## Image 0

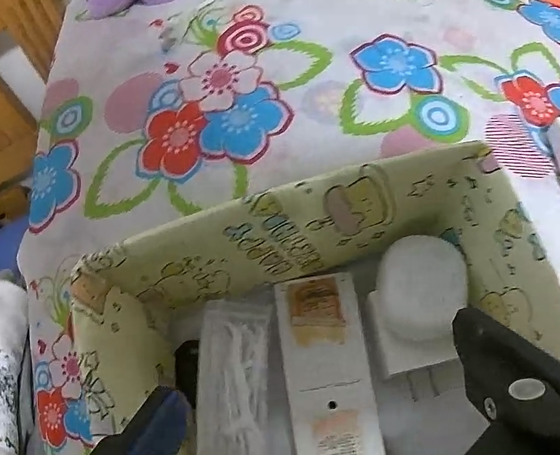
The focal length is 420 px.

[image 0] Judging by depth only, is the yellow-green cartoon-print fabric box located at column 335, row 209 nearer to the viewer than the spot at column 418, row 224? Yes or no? Yes
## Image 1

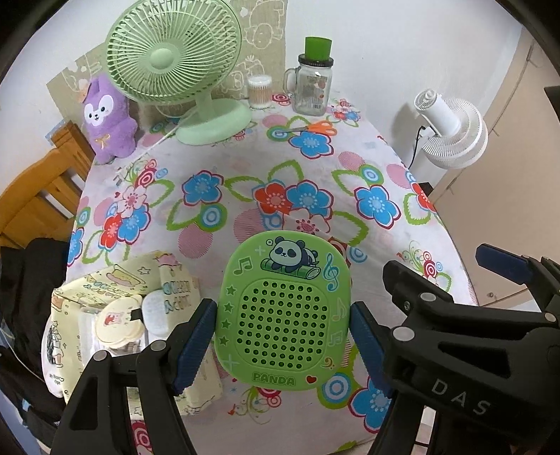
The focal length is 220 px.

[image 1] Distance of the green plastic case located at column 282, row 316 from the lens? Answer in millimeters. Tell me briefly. Approximately 107 mm.
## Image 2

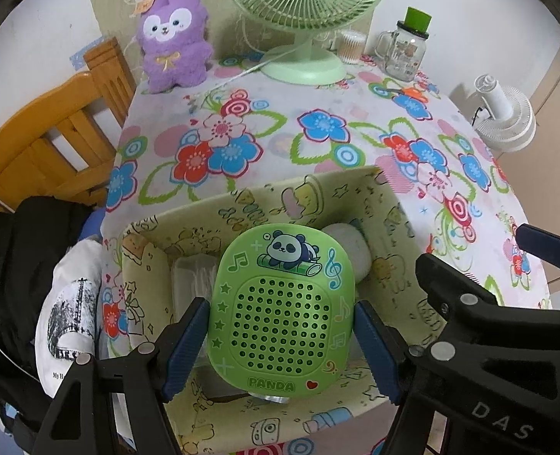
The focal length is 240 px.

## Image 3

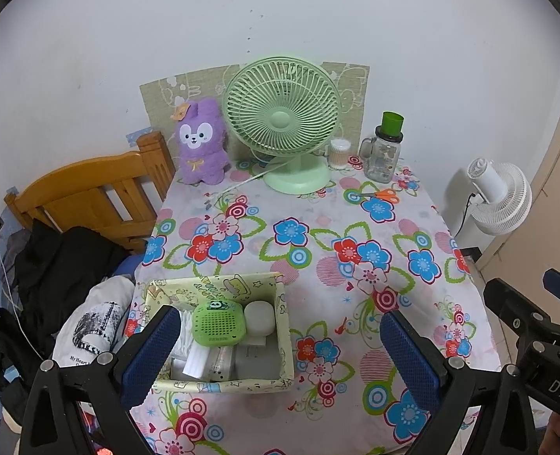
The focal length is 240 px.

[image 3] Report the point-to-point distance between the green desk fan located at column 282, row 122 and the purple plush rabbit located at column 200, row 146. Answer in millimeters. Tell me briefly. Straight line: 248 mm.
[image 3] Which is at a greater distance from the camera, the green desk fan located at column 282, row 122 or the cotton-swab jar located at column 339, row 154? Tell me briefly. Farther: the cotton-swab jar
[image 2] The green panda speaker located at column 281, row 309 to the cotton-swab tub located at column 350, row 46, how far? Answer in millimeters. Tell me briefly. Looks like 535 mm.
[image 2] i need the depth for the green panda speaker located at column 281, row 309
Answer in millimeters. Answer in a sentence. The camera is 110 mm from the green panda speaker located at column 281, row 309.
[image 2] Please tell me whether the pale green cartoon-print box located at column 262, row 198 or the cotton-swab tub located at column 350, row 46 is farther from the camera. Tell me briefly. the cotton-swab tub
